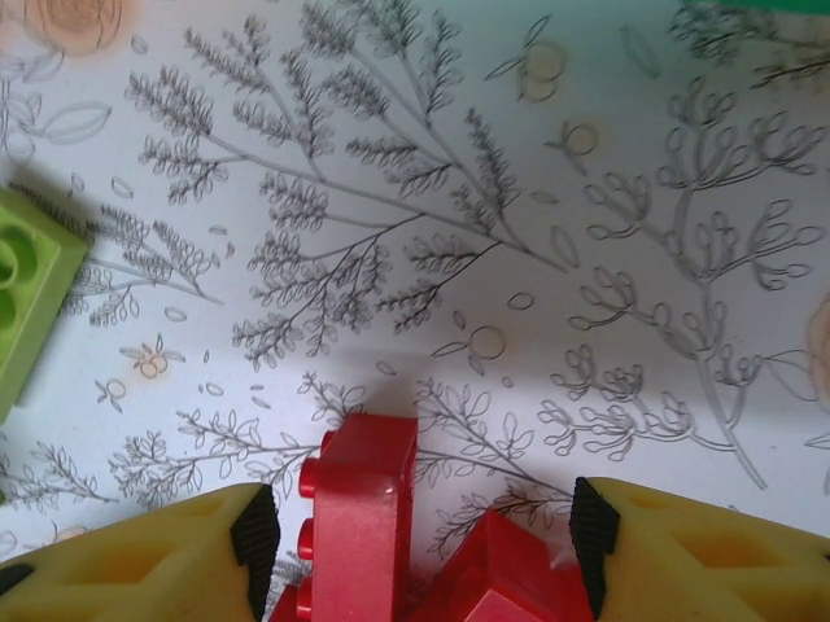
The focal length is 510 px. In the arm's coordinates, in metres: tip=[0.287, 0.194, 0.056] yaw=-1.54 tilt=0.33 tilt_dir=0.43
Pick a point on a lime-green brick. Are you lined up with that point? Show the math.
Lime-green brick: at (42, 255)
Where the gripper would land: (444, 420)
Gap right in the picture ≈ -0.106 m
Gap up in the picture ≈ 0.046 m
Picture right, in the arm's axes = (cos(yaw), sin(yaw)) = (cos(-1.54), sin(-1.54)) = (0.031, -1.000)
Picture up, in the arm's axes = (-sin(yaw), cos(yaw)) = (1.000, 0.031)
Move = gap right * picture right + gap up * picture up = -0.106 * (0.031, -1.000) + 0.046 * (1.000, 0.031) = (0.043, 0.107) m
Goal = tip + move = (0.287, 0.194) + (0.043, 0.107) = (0.330, 0.301) m
Length of the move = sqrt(0.043^2 + 0.107^2) = 0.115 m
Lined up (within 0.02 m)? 0.115 >= 0.02, so no
